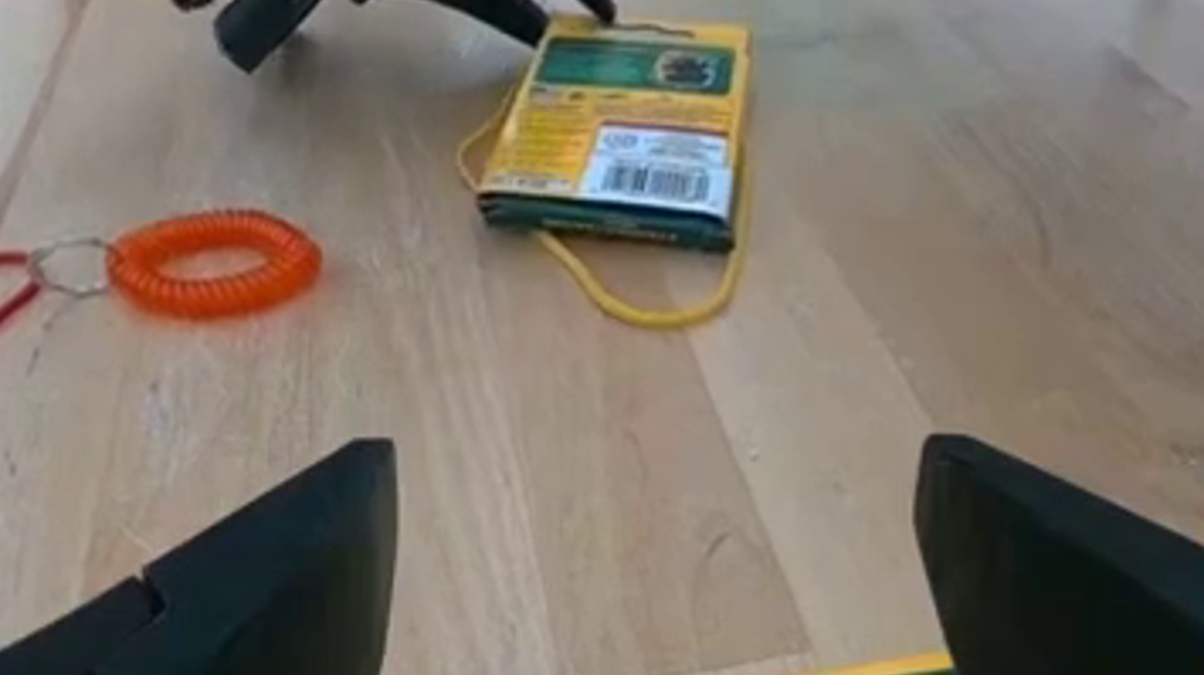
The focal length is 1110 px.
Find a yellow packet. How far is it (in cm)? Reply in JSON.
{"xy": [622, 133], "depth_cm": 33.2}
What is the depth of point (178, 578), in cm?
7.4
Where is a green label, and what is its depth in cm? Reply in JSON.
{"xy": [585, 62], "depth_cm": 36.6}
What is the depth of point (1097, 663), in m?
0.08
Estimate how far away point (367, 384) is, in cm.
27.3
